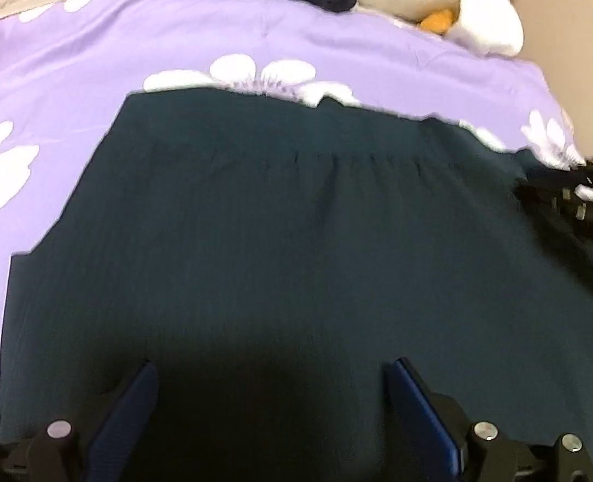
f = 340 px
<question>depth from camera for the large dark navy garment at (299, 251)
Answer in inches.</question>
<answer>roughly 6.3 in</answer>
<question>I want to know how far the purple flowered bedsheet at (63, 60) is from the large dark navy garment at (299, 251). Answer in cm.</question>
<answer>roughly 40.1 cm</answer>
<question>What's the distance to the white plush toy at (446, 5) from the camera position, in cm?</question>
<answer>roughly 49.9 cm</answer>
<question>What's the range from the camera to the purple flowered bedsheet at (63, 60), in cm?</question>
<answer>roughly 30.2 cm</answer>
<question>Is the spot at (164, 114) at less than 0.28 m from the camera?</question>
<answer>yes</answer>
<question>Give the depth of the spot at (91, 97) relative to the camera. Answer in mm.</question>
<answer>roughly 270 mm</answer>
